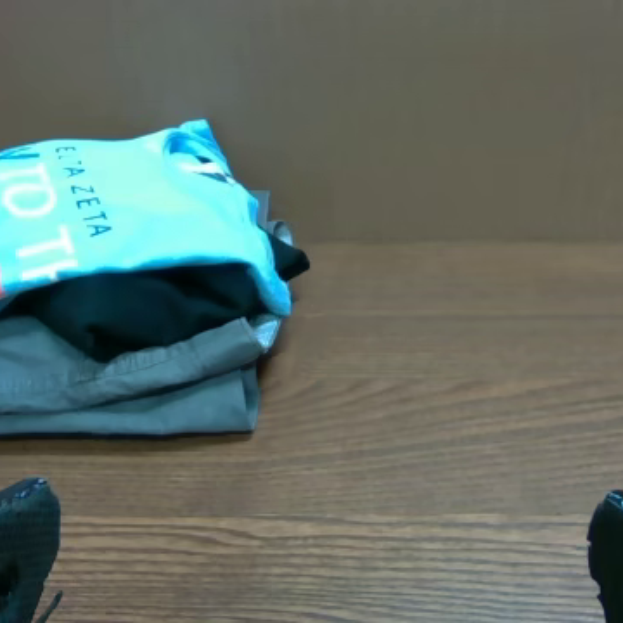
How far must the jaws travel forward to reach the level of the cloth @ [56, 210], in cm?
28.3
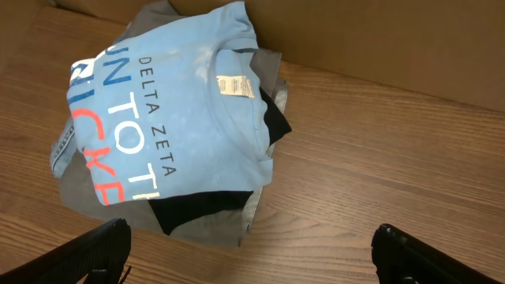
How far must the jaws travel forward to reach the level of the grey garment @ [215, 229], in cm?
18.0
